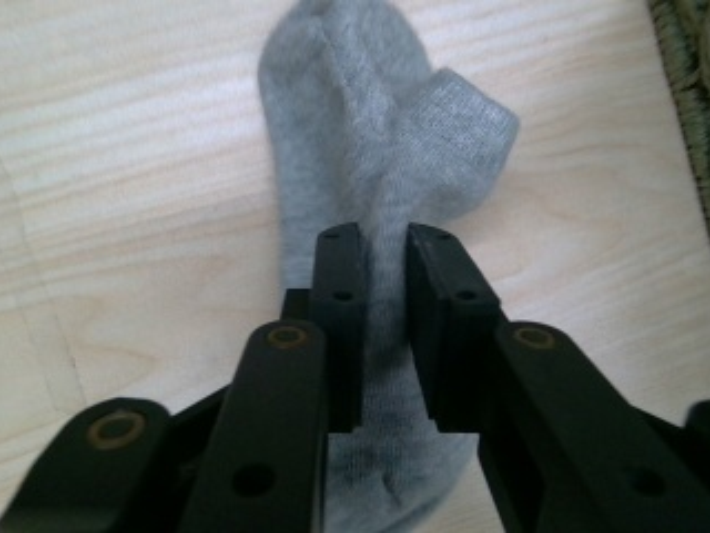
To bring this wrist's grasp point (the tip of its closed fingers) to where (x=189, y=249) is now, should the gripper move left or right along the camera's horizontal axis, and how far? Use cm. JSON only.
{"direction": "left", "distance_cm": 5.7}

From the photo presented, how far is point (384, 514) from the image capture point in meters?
0.13

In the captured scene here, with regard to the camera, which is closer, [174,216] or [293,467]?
[293,467]

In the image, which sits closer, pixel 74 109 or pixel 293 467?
pixel 293 467

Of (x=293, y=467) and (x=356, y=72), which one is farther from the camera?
(x=356, y=72)

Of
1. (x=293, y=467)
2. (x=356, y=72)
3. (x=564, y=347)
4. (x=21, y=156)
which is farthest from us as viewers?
(x=21, y=156)

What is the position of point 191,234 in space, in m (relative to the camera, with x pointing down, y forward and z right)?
(-0.009, 0.141, -0.048)

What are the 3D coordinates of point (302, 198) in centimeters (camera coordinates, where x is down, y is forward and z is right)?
(-1.8, 12.5, -1.4)

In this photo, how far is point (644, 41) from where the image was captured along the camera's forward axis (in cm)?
14.5

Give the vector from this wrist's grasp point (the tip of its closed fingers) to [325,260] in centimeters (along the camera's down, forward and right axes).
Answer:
(-0.3, -1.9, -1.5)

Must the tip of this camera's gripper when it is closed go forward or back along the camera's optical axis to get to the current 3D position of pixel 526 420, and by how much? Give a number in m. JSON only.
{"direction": "back", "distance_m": 0.049}

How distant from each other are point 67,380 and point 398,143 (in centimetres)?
11.7

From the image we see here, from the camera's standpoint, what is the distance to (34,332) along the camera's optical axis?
0.14 metres

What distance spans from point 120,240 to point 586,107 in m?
0.14

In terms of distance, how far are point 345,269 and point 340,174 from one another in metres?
0.04

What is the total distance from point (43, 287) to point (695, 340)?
198 mm

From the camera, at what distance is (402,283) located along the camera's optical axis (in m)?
0.11

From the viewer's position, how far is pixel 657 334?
149 mm

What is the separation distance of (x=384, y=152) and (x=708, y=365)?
0.12 m

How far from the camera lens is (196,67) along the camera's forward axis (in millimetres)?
139

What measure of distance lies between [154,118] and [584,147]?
0.13 meters

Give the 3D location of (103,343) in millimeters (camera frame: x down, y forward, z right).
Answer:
(23, 141, -74)

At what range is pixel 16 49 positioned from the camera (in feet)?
0.45

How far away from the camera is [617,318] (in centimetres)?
14.8

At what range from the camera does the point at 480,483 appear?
0.14m

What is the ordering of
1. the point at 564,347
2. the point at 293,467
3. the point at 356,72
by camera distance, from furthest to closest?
the point at 356,72
the point at 564,347
the point at 293,467

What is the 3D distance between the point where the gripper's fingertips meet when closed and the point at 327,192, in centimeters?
2.9
